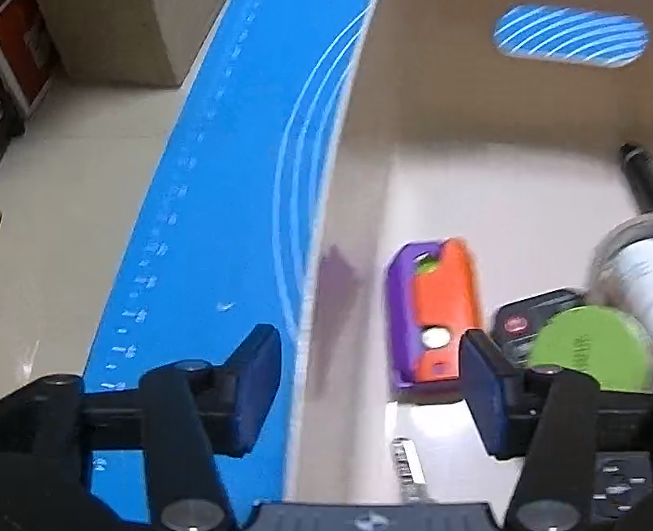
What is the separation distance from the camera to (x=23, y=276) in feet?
2.86

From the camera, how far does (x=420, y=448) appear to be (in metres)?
0.26

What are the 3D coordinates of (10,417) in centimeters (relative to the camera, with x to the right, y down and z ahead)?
(-5.1, 2.5, 8.6)

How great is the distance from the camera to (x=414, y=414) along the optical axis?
0.26 metres

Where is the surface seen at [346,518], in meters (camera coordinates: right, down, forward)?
(0.002, 0.028, 0.062)

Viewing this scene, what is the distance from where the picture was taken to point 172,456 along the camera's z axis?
0.07 metres

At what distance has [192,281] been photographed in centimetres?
30.9

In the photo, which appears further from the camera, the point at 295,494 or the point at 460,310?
the point at 460,310

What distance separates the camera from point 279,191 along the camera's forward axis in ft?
1.09

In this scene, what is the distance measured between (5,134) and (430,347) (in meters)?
1.01

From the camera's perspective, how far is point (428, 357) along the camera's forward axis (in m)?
0.25

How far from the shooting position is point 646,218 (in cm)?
25.7

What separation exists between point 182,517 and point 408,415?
21.2 centimetres

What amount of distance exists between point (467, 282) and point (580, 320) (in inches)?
2.45

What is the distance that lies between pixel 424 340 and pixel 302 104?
181 mm

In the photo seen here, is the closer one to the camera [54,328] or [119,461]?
[119,461]

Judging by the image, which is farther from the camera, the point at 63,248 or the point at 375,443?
the point at 63,248

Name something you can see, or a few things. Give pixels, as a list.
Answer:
- remote [526,319]
